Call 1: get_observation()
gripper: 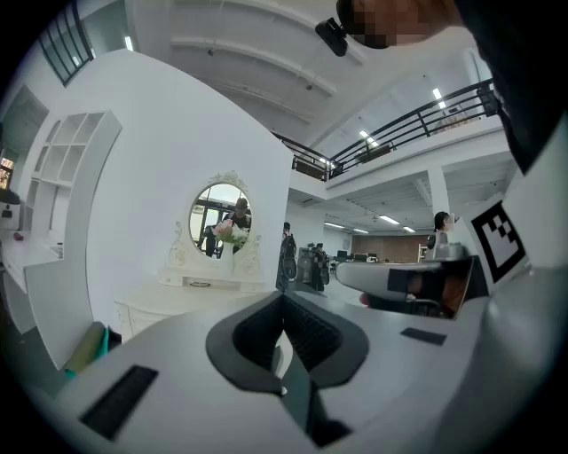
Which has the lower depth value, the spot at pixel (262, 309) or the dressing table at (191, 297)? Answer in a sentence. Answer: Of the spot at pixel (262, 309) and the dressing table at (191, 297), the one in front from the camera's view is the spot at pixel (262, 309).
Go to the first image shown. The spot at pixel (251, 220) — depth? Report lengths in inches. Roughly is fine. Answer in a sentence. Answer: The estimated depth of the spot at pixel (251, 220) from the camera is 38 in.
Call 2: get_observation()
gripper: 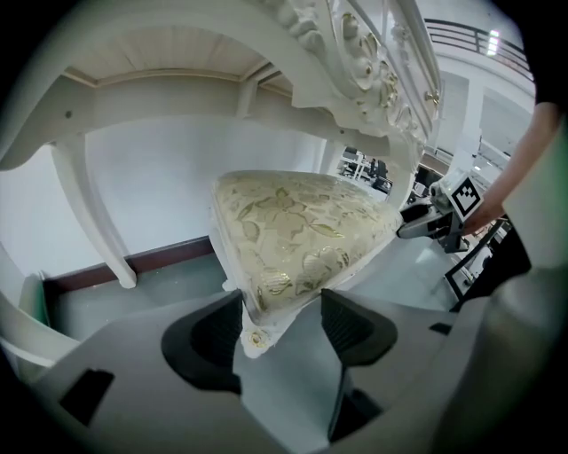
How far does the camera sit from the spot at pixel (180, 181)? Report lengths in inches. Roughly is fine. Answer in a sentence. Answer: The scene depth at the spot at pixel (180, 181) is 14 in.
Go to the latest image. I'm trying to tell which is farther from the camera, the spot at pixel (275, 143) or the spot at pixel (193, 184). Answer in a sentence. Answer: Looking at the spot at pixel (275, 143) and the spot at pixel (193, 184), the one further back is the spot at pixel (275, 143).
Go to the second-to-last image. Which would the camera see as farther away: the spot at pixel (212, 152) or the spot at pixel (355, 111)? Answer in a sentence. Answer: When the spot at pixel (212, 152) and the spot at pixel (355, 111) are compared by camera distance, the farther is the spot at pixel (355, 111).
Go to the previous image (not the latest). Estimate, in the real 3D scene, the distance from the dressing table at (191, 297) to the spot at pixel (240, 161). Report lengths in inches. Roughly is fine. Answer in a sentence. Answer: The estimated distance from the spot at pixel (240, 161) to the dressing table at (191, 297) is 38 in.
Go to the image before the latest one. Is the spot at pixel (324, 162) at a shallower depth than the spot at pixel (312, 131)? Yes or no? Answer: Yes
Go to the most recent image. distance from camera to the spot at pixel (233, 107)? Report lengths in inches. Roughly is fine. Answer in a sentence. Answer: The range from the camera to the spot at pixel (233, 107) is 12 in.
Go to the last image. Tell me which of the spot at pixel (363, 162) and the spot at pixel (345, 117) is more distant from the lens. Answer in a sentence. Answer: Comparing the spot at pixel (345, 117) and the spot at pixel (363, 162), the more distant object is the spot at pixel (363, 162).
